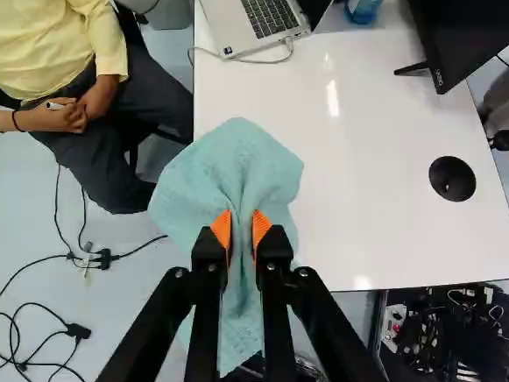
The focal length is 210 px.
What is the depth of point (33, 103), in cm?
65.1
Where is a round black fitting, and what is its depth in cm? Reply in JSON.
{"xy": [452, 179], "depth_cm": 38.9}
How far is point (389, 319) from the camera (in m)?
0.905
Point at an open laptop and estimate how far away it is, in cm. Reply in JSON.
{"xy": [258, 12], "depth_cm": 50.2}
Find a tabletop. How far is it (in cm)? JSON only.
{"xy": [371, 218], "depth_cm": 38.0}
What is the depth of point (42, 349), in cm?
108.5
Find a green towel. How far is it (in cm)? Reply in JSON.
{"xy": [244, 161], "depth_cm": 19.4}
